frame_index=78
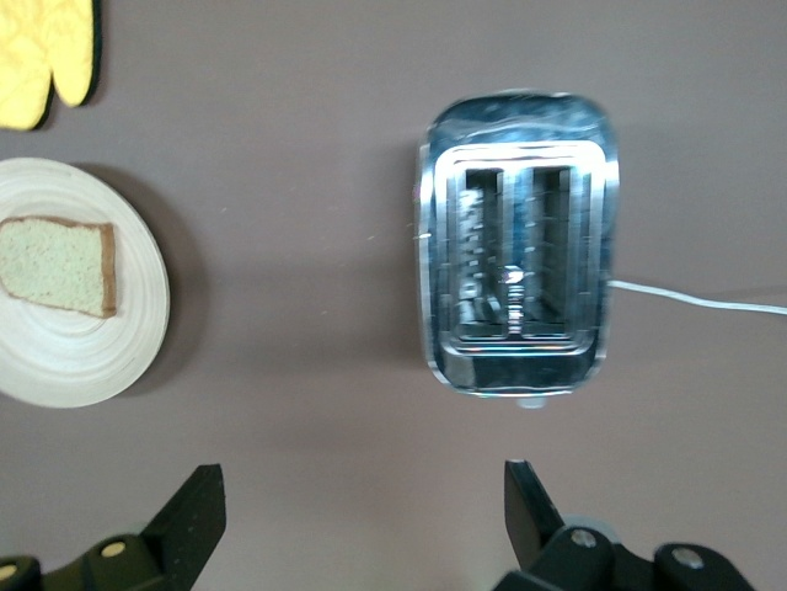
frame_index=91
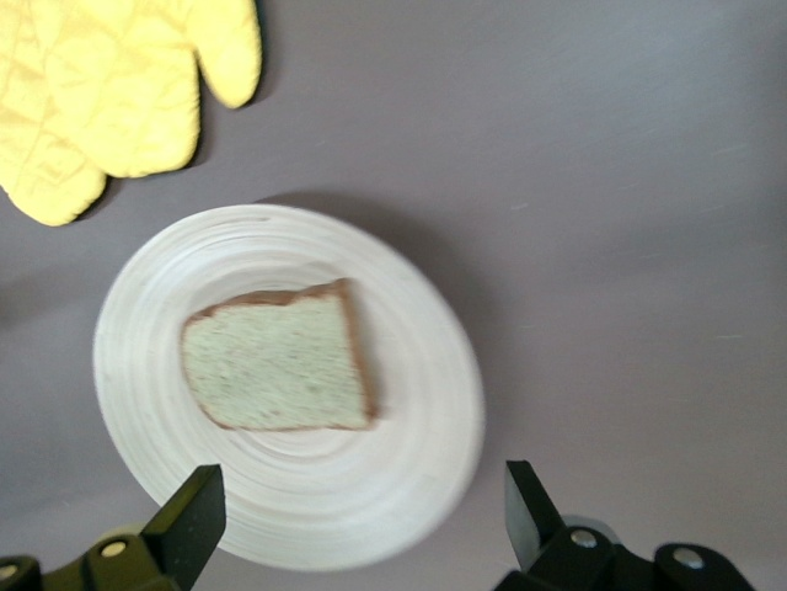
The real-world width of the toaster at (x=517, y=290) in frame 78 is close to 0.154 m.
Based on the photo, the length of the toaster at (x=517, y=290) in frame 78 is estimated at 0.245 m.
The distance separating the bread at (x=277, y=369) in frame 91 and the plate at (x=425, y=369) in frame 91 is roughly 0.111 m.
